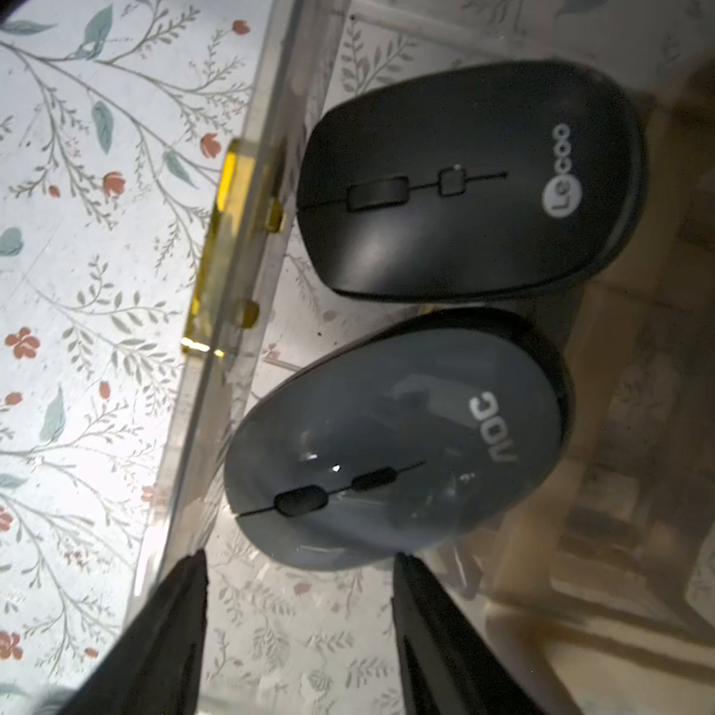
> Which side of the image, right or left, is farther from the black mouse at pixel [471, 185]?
left
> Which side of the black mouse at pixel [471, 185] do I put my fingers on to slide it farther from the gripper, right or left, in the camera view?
left
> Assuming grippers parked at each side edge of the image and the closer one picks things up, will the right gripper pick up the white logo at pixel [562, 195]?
yes
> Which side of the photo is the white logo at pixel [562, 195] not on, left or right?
left
